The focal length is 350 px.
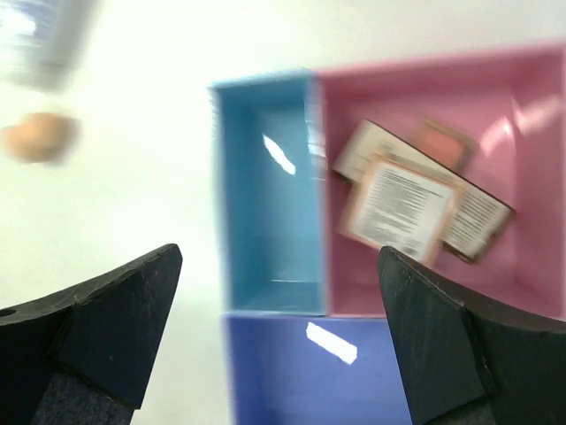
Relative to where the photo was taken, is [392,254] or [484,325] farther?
[392,254]

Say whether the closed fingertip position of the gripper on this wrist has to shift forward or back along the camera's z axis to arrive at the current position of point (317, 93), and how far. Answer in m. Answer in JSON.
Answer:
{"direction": "forward", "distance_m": 0.079}

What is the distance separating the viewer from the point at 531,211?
0.801ft

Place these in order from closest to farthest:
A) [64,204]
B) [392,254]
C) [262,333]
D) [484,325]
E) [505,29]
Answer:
[484,325] < [392,254] < [505,29] < [262,333] < [64,204]

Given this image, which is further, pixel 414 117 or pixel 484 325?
pixel 414 117

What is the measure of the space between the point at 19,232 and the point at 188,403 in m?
0.262

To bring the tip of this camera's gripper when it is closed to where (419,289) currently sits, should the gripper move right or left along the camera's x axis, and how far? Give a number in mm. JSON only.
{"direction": "right", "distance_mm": 44}

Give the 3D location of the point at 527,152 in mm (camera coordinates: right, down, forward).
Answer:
(170, -41, 247)

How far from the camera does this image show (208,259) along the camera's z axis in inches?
13.15

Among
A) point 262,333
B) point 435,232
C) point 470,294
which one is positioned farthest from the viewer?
point 262,333

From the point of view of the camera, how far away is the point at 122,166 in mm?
343

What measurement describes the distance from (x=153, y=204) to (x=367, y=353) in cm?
24.5

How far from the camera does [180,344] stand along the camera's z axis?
0.351 m

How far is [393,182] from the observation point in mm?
245

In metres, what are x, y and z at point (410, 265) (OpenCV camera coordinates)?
(0.041, 0.019, 0.117)

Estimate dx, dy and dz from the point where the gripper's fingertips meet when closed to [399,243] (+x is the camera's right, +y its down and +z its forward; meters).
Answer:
(0.084, 0.005, 0.100)

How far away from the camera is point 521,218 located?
26.1cm

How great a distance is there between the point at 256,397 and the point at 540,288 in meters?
0.250

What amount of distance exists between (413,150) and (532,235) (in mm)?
102

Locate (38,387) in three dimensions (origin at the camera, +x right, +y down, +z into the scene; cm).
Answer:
(-5.0, 3.5, 6.8)

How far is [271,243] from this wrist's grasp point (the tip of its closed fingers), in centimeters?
16.7

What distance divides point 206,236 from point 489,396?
0.953 ft

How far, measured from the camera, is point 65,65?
1.129 feet

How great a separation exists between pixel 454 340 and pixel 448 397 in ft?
0.050

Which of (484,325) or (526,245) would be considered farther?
(526,245)

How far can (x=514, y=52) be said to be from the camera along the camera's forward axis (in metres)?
0.198

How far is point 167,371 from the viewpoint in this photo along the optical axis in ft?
1.172
